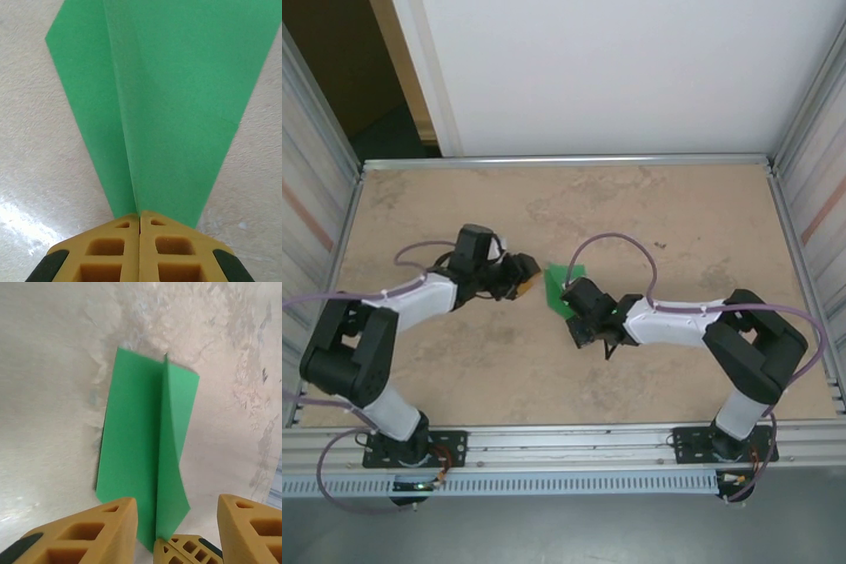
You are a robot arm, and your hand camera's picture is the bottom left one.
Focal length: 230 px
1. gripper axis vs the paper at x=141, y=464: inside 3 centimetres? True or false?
False.
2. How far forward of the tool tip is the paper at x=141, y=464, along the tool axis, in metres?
0.085
